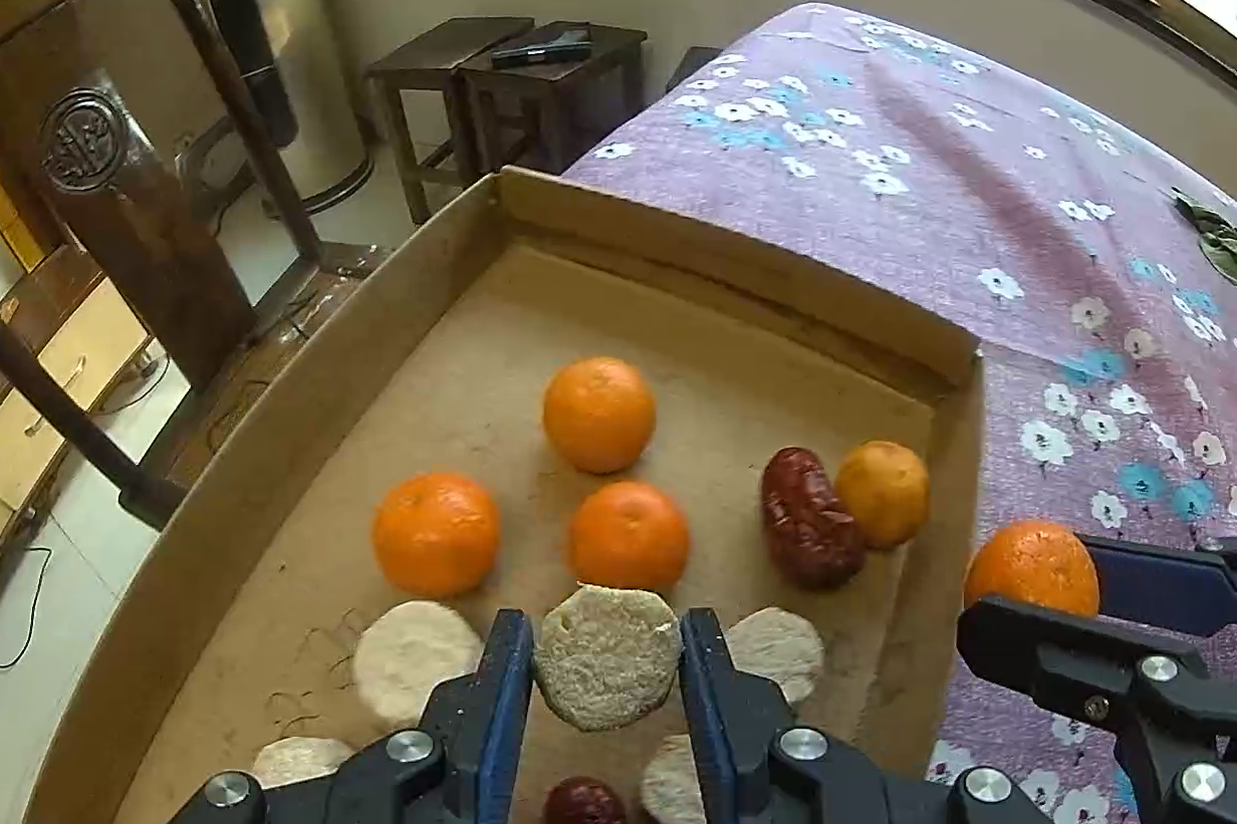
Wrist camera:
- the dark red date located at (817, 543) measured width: 25 mm
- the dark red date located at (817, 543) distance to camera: 167 mm
